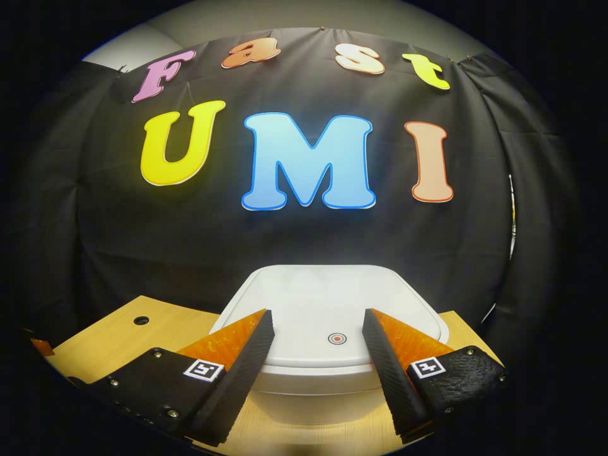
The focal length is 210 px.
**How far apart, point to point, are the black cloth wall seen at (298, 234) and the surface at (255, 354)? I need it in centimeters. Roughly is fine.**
40cm.

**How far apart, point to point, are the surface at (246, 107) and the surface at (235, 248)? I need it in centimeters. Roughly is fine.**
42cm.

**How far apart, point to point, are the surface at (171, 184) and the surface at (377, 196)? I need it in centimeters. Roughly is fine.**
55cm.

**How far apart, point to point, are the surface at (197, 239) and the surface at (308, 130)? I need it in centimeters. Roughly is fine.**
42cm.

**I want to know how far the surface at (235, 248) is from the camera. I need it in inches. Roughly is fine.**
19in.

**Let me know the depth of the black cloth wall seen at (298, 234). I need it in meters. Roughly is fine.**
0.48m.

